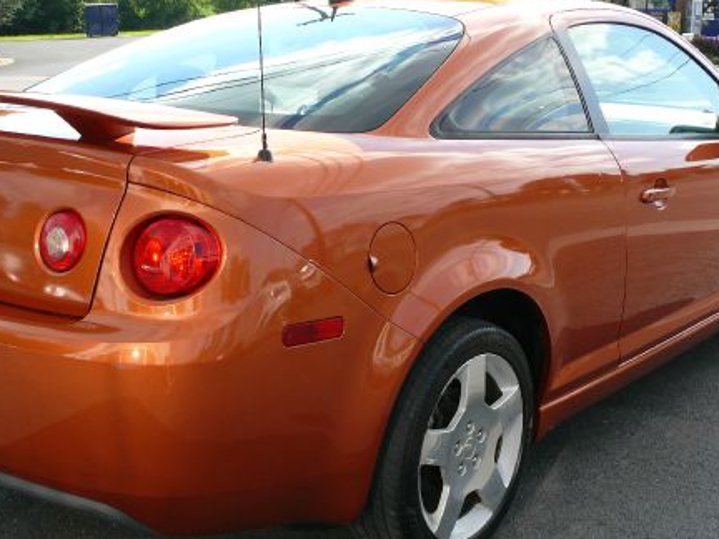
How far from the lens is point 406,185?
2782mm

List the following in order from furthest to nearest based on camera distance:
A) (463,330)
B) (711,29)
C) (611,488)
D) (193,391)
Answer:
(711,29) → (611,488) → (463,330) → (193,391)

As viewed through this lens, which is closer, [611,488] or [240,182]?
[240,182]

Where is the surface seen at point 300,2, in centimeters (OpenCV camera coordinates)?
(-22, -98, 409)

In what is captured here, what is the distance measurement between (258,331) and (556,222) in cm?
119

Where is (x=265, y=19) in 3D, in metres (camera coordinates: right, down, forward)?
(-0.33, -0.88, 3.90)

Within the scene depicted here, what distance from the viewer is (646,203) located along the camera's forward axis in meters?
3.65

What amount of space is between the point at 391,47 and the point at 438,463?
4.04 feet

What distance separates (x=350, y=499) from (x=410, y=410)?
269 mm

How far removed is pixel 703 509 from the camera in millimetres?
3491

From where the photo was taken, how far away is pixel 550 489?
3.62 m

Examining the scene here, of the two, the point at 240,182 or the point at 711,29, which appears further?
the point at 711,29

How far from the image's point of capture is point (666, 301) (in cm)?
395

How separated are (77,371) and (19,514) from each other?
123cm

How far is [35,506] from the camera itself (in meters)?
3.43

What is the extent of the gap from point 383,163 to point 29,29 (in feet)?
242

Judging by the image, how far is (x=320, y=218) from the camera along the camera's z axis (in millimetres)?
2545

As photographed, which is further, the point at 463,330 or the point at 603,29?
the point at 603,29

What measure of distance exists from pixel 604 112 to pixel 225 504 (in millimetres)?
1948

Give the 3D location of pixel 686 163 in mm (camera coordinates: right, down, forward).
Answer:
(1145, -369, 3928)

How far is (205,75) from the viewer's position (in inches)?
135

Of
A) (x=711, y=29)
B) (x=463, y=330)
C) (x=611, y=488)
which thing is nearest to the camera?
(x=463, y=330)

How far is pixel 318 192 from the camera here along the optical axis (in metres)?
2.57
